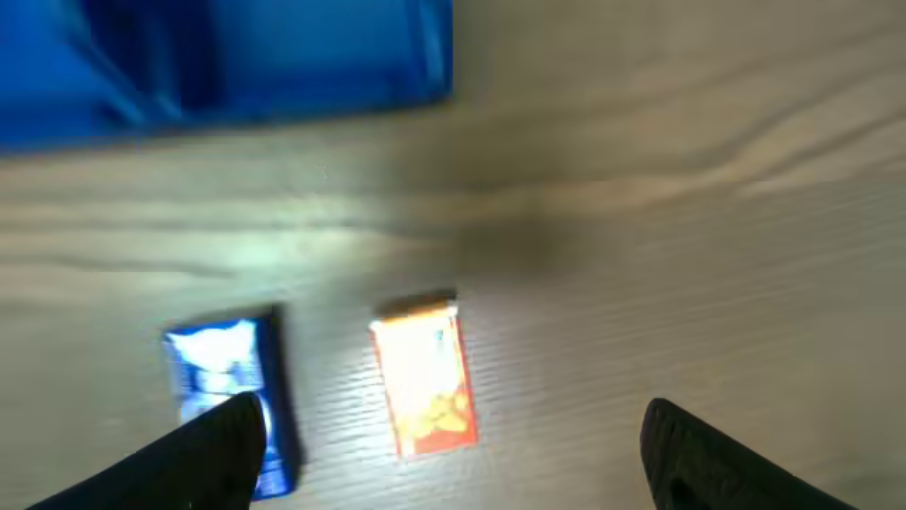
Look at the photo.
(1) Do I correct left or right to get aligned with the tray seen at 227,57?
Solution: Left.
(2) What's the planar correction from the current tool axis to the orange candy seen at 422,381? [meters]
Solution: Left by 0.015 meters, then down by 0.064 meters.
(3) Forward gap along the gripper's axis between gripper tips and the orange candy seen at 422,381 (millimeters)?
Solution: 84 millimeters.
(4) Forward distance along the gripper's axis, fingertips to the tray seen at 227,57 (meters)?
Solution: 0.136 meters.
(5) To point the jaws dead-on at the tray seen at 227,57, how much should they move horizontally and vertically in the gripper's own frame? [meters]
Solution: Left by 0.102 meters, then up by 0.063 meters.
